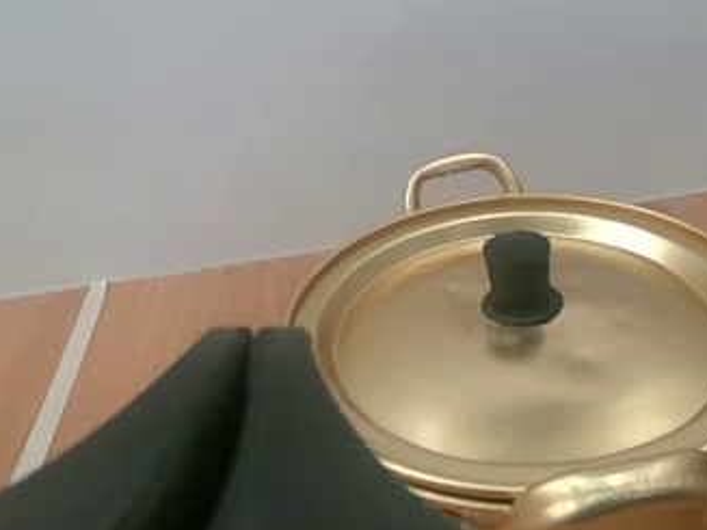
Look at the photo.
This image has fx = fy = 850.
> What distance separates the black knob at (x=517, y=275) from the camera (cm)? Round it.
28 cm.
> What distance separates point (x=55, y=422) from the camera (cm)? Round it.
41 cm.
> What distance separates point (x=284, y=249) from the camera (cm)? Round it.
51 cm.
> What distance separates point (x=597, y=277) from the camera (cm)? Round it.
31 cm.
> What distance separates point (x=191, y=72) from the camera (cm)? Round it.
45 cm.
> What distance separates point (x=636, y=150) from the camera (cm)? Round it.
49 cm.
